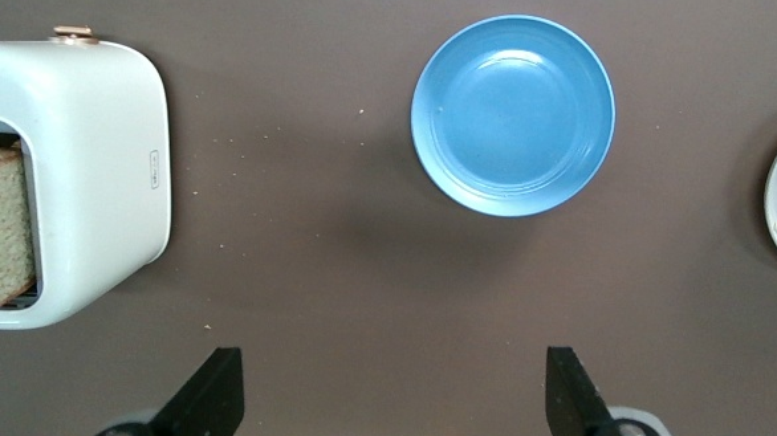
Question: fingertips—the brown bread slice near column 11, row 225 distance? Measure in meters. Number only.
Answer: 0.365

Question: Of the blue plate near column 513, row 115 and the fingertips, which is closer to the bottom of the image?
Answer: the fingertips

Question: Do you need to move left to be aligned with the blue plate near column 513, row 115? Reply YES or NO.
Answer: NO

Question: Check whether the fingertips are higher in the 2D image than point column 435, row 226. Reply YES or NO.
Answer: NO

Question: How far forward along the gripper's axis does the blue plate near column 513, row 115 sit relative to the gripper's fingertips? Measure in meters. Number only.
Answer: 0.365

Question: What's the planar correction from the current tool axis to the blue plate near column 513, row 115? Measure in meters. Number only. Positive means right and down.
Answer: 0.096, -0.079

